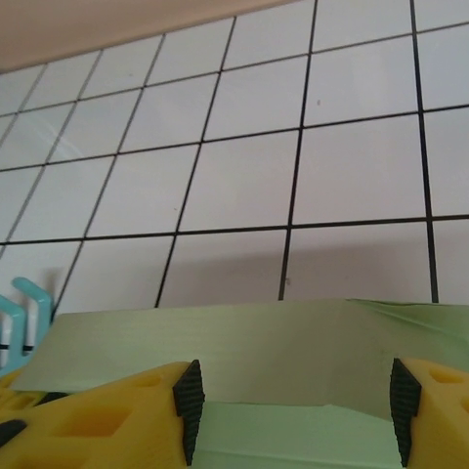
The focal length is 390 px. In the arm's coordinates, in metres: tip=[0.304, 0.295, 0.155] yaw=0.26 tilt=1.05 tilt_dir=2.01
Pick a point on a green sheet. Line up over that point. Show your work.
Green sheet: pixel (268, 337)
Going straight down, the gripper lands at: (320, 397)
Offset right in the image ≈ -0.018 m
Offset up in the image ≈ 0.021 m
Image right, in the arm's axes = (cos(yaw), sin(yaw)) = (cos(0.26), sin(0.26)) = (0.966, 0.257)
Image up, in the arm's axes = (-sin(yaw), cos(yaw)) = (-0.257, 0.966)
Move = offset right × image right + offset up × image up = -0.018 × (0.966, 0.257) + 0.021 × (-0.257, 0.966) = (-0.023, 0.016) m
Target = tip + move = (0.304, 0.295) + (-0.023, 0.016) = (0.281, 0.311) m
Length of the move = √((-0.023)² + 0.016²) = 0.028 m
Lined up before moving (within 0.02 m)? 0.028 ≥ 0.02, so no
